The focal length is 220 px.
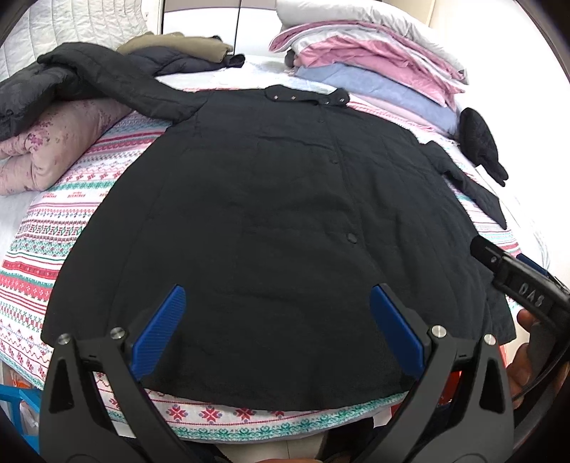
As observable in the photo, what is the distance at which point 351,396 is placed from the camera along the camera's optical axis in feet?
0.406

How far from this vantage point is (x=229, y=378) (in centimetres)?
12.7

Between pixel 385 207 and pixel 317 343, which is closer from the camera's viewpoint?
pixel 317 343

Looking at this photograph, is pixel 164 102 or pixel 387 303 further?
pixel 164 102

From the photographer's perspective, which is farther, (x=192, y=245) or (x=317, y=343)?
(x=192, y=245)

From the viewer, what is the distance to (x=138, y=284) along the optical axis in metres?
0.160

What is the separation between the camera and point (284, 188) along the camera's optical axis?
28.2 centimetres

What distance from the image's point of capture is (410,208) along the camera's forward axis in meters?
0.296

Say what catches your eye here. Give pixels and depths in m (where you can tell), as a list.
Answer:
- black quilted coat [270,228]: 0.235 m
- patterned bedspread [53,249]

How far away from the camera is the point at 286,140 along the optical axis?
14.18 inches

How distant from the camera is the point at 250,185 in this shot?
27.6 centimetres

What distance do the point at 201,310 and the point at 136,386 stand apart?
123 mm

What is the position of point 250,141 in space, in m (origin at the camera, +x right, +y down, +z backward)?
(-0.041, -0.138, -0.341)

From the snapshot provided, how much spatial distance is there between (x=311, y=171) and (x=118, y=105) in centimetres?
43.9

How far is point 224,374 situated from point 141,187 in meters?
0.229

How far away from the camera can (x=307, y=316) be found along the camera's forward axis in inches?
6.63

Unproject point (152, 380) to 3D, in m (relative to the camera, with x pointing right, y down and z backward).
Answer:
(-0.092, 0.116, -0.115)

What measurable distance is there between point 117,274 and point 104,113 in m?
0.379
